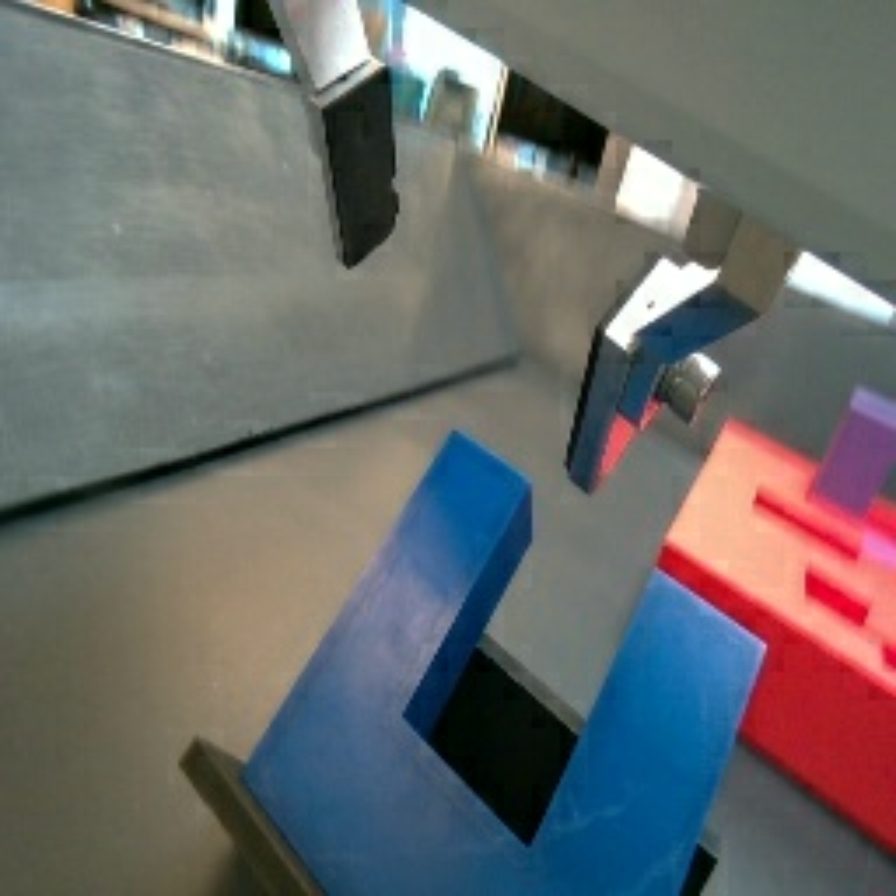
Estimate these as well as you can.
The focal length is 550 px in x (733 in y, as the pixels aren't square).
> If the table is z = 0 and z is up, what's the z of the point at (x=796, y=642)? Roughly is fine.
5 cm
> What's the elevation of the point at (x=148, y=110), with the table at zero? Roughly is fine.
12 cm
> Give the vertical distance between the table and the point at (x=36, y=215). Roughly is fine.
8 cm
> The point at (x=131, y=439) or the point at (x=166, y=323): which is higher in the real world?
the point at (x=166, y=323)
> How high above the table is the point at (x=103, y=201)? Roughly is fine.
9 cm
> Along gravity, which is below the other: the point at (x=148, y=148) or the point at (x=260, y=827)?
the point at (x=260, y=827)
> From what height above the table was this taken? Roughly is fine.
16 cm
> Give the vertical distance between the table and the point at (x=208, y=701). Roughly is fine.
0 cm
